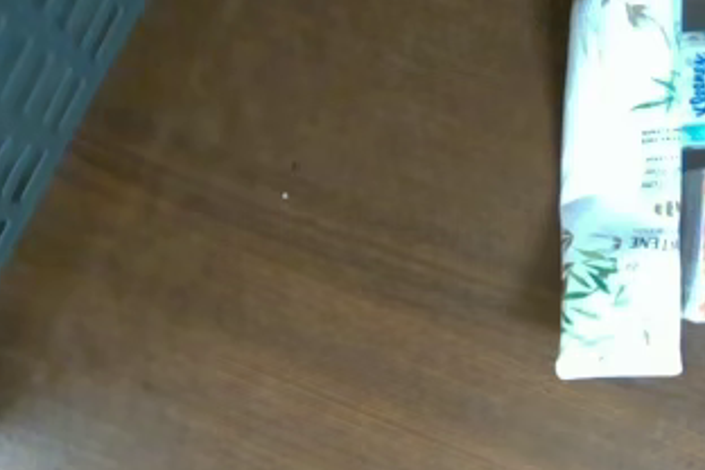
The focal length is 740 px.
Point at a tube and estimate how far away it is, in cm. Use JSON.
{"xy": [624, 116], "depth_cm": 33.1}
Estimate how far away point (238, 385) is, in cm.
38.0
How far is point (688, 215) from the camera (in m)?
0.353
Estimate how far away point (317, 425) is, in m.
0.381
